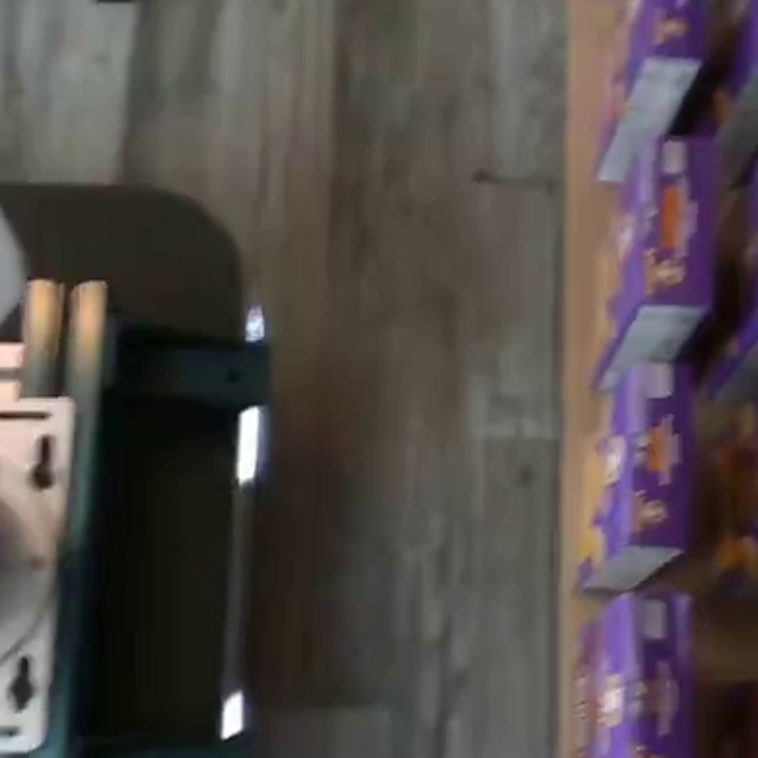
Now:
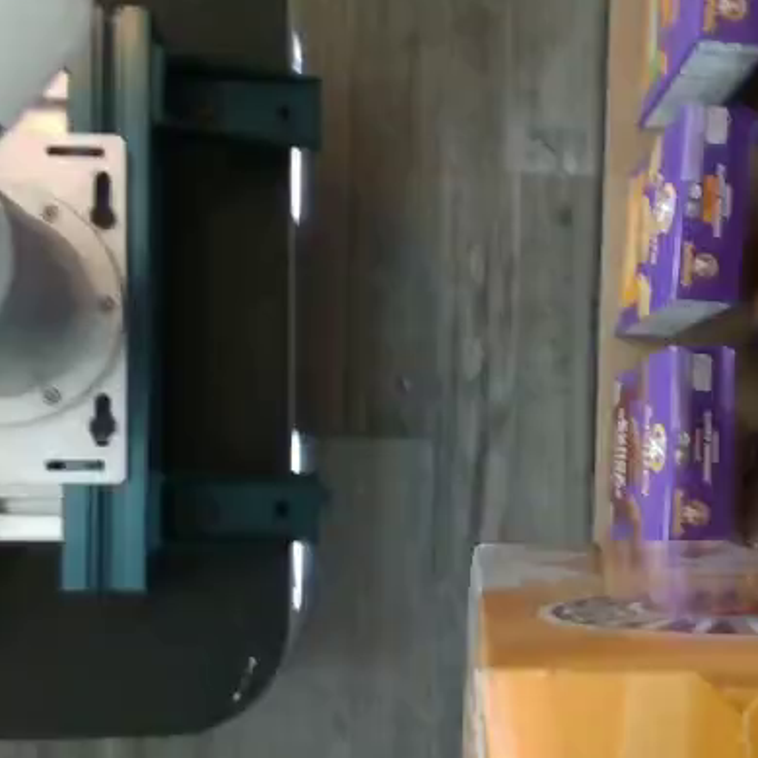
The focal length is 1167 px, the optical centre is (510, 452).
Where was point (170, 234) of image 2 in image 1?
[114, 493]
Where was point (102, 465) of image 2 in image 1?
[17, 732]
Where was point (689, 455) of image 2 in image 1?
[645, 707]
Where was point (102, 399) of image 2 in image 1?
[23, 662]
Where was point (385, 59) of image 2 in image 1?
[349, 336]
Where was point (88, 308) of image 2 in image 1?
[16, 568]
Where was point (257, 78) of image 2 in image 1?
[209, 345]
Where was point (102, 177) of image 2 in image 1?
[46, 440]
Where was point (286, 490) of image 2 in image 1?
[215, 757]
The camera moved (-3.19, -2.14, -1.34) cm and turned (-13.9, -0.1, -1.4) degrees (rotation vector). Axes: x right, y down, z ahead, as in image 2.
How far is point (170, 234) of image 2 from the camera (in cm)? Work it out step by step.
In image 1: (114, 493)
Lens distortion: small
Without the rotation = (114, 493) rotated by (13.9, 0.1, 1.4) degrees = (110, 196)
Shift in x = 110 − 170 = -60 px
Pixels from centre = 110 − 510 = -400 px
Depth = (focal length × move right − pixels from centre × move ahead) ÷ shift = (1167 × (-3.19) − (-400) × (-1.34)) ÷ (-60) = (-3722.73 − 536) ÷ (-60) = -4258.73 ÷ (-60) = 71.0 cm
